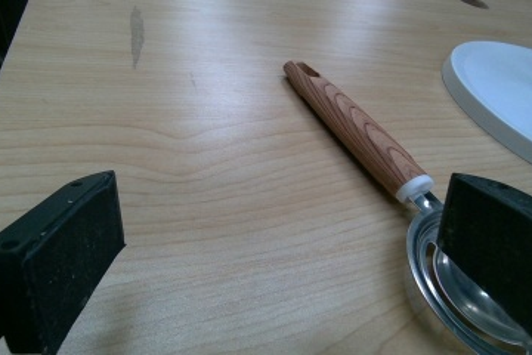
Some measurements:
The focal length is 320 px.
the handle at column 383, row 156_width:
0.7 in
